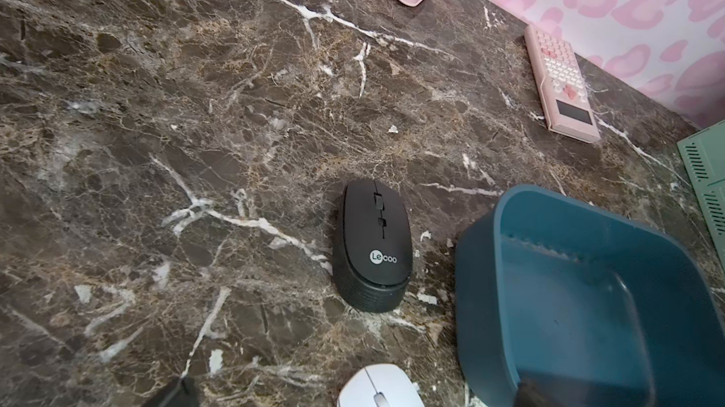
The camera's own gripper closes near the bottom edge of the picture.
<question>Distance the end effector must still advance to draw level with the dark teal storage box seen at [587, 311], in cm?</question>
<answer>The dark teal storage box seen at [587, 311]: 17.9 centimetres.</answer>
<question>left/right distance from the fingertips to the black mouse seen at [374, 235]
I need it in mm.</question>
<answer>It comes to 16 millimetres to the right.</answer>
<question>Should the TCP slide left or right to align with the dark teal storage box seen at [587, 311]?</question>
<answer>Right for the dark teal storage box seen at [587, 311].</answer>
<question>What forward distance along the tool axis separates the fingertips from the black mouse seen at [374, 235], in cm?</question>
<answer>It's 14.0 centimetres.</answer>
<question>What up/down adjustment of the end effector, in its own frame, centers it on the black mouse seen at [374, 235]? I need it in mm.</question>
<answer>The up/down move of the end effector in its own frame that lines it up with the black mouse seen at [374, 235] is 34 millimetres down.</answer>
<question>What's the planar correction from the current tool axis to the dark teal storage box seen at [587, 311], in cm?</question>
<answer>The sideways and vertical offset from the gripper's axis to the dark teal storage box seen at [587, 311] is 22.6 centimetres to the right and 13.7 centimetres down.</answer>
